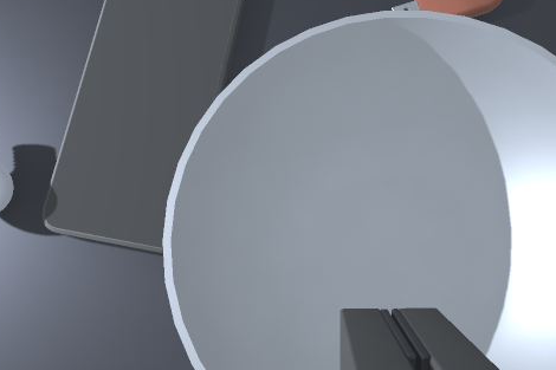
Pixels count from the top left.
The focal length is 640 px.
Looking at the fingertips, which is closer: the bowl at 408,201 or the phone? closer: the bowl
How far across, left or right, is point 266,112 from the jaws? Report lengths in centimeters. Estimate: 2.6 cm to the left.
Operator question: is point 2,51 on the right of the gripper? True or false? false
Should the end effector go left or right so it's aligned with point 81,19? From what I can see, left.
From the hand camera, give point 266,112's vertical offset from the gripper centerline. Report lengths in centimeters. Shift 5.4 cm up to line up.
